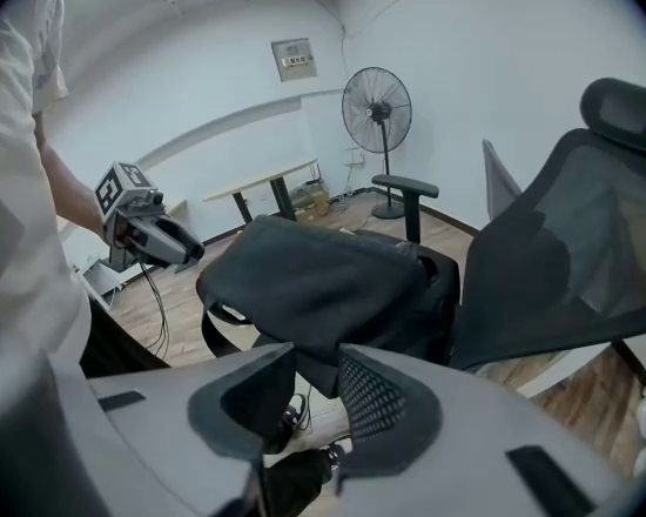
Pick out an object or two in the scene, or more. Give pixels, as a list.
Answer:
- bag (320,274)

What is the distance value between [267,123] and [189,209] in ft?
4.886

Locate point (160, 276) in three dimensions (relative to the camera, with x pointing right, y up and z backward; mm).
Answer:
(-2229, -249, -1918)

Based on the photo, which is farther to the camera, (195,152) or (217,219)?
(217,219)

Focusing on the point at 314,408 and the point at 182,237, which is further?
the point at 314,408

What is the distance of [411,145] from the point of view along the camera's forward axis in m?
1.516

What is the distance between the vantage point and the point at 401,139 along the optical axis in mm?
1259

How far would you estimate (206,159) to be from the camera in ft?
5.812

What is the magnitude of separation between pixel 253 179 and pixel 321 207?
3.914 ft

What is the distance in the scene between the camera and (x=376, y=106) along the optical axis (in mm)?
1241

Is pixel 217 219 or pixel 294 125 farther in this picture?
pixel 217 219

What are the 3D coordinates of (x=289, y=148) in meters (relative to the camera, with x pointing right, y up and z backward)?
(-0.427, 1.412, -2.048)

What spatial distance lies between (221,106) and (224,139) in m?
0.392

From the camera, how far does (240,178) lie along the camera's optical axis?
6.689 feet

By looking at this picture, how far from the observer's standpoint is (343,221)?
1945mm

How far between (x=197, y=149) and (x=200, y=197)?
1.999 feet

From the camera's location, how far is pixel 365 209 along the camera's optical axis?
6.805 feet

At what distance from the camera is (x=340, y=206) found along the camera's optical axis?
231.6 centimetres
